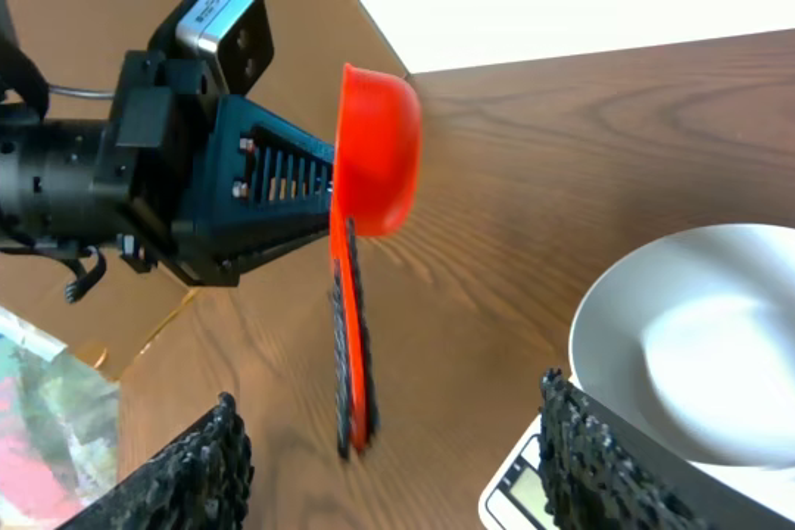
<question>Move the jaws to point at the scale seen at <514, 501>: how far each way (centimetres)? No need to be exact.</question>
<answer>right 8; down 17</answer>
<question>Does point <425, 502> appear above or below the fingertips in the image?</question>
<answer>below</answer>
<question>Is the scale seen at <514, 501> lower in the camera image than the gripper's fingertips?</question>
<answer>yes</answer>
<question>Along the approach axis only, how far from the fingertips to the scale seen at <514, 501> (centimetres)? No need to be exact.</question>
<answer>12</answer>
